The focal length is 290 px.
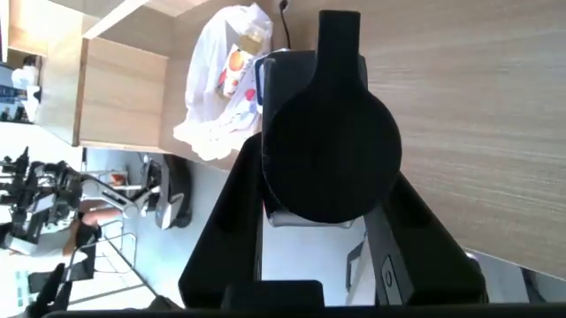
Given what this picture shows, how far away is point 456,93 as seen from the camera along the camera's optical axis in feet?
1.195

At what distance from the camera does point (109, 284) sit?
2.933 metres

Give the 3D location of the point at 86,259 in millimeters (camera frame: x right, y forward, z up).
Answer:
(-2040, 2987, -1046)

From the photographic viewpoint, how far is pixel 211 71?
0.687m

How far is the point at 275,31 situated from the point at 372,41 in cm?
24.7

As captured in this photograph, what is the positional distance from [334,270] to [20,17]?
1.962 meters

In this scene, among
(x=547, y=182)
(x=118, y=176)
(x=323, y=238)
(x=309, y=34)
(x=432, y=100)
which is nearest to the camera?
(x=547, y=182)

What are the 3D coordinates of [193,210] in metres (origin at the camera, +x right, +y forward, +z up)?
(-0.713, 2.316, -0.415)

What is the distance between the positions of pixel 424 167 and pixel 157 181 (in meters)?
2.265

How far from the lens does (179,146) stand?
92.4 cm

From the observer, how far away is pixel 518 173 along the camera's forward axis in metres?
0.318

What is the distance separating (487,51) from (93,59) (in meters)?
1.000

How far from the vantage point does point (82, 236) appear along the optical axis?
2952mm

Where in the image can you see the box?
(290, 72)

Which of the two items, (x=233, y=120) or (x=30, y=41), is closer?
(x=233, y=120)

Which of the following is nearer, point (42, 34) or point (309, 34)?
point (309, 34)

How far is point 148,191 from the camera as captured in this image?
2277 mm

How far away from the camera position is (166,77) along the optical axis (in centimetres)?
103.0
